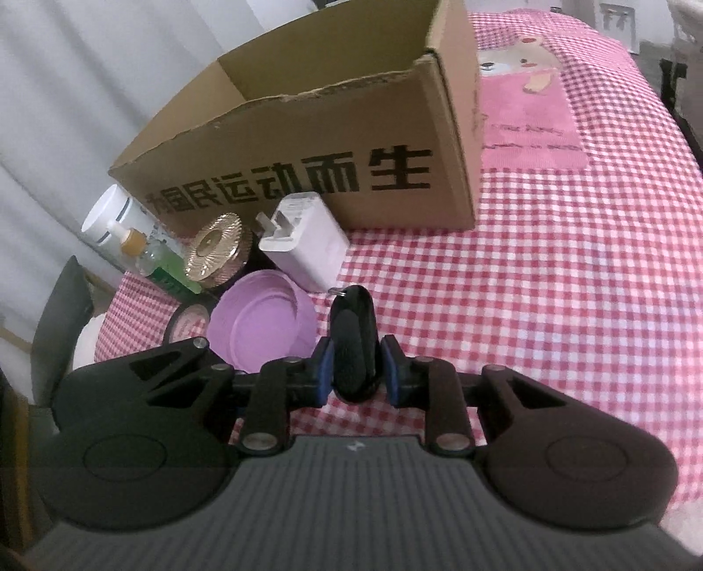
depth check: pixel (279, 127) beyond pixel (576, 38)? Reply YES or NO. NO
Now find how far pixel (576, 38) is from pixel (279, 127). Close to 15.3 in.
which of pixel (360, 17) and pixel (496, 340) does the camera see from farther away Pixel (360, 17) is the more distant one.
Say which is more distant from the camera: pixel (328, 91) or pixel (282, 258). Pixel (282, 258) is further away.
What distance is there between pixel (496, 340) and pixel (282, 258)? About 4.8 in.
